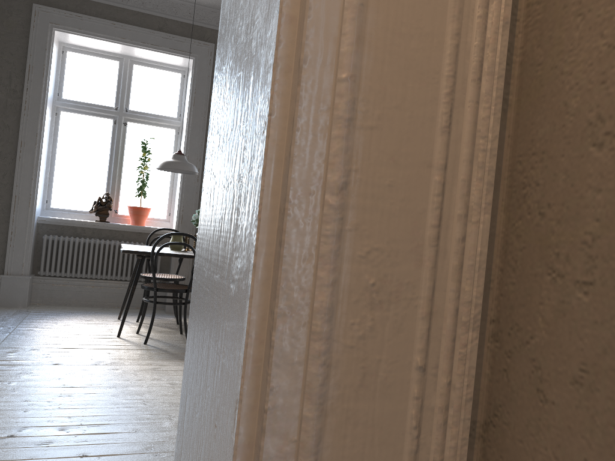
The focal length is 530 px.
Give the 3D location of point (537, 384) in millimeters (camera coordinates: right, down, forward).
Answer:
(185, 138, 475)

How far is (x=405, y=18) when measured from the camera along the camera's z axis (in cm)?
46

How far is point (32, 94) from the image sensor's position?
521 cm

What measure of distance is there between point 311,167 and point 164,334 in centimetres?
456

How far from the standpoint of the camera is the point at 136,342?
4274mm

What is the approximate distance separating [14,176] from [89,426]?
11.8 feet

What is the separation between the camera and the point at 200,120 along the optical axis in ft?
19.0

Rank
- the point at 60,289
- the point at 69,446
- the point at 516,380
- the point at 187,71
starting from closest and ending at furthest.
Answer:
the point at 516,380 < the point at 69,446 < the point at 60,289 < the point at 187,71

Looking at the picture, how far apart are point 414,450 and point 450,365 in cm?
8

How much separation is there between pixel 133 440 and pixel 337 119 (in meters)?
2.40

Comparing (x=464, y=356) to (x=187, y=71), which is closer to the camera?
(x=464, y=356)

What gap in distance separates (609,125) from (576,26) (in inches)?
4.2

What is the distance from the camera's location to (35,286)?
17.9ft

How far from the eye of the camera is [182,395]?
2.52 ft

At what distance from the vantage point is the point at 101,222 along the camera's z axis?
5.65 m

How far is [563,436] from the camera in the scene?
17.4 inches

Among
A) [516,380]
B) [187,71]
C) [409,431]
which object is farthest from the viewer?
[187,71]

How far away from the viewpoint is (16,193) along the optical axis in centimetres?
518

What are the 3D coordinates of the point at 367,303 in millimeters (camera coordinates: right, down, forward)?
(31, 62, 453)

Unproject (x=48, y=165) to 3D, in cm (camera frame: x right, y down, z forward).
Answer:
(-298, -68, 564)

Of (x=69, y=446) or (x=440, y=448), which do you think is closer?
(x=440, y=448)

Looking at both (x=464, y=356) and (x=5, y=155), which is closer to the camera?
(x=464, y=356)

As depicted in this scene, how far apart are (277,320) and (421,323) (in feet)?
0.43
